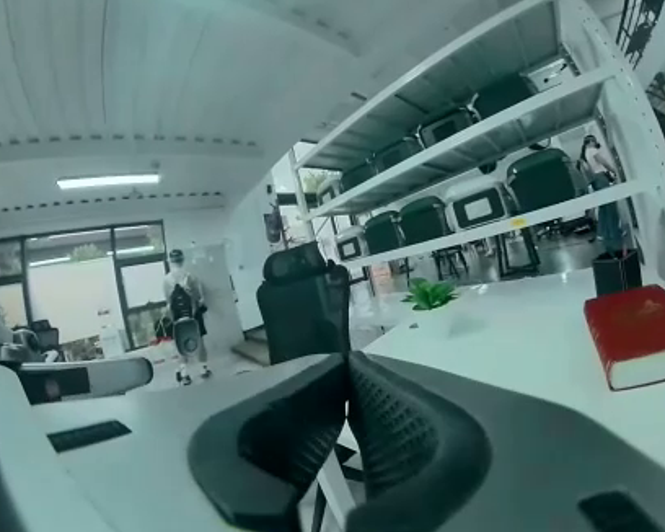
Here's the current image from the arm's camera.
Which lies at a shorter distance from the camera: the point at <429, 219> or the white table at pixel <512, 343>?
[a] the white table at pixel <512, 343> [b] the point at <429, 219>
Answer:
[a]
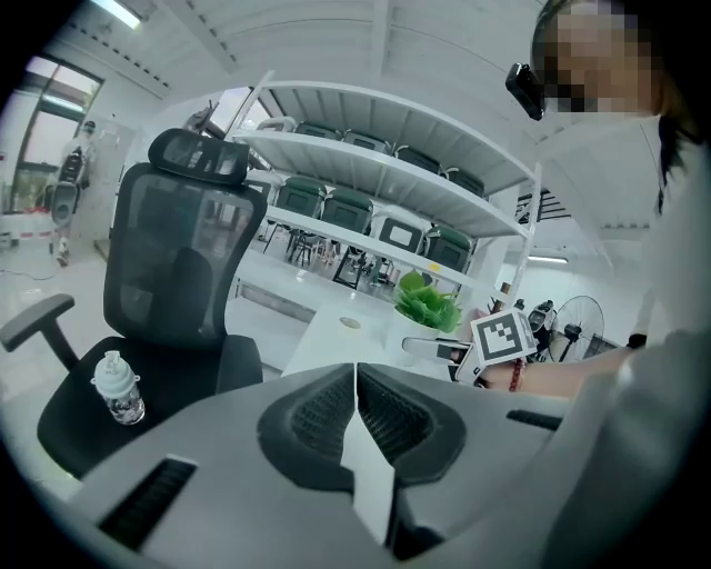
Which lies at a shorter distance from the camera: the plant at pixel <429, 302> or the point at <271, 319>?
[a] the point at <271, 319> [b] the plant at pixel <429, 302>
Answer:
[b]
